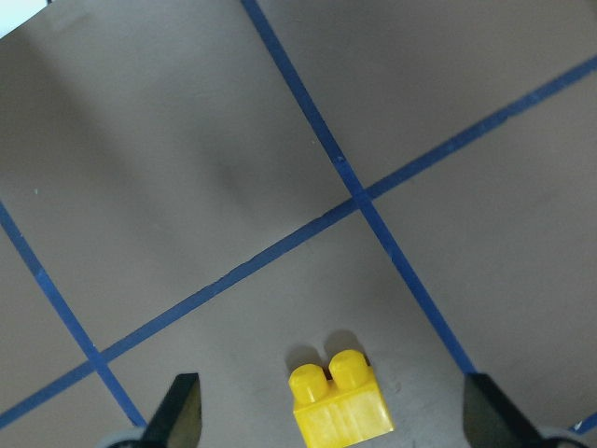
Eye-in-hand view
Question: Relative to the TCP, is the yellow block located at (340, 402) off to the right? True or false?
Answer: true

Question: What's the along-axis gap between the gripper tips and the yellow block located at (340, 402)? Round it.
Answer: About 13 cm, forward only.

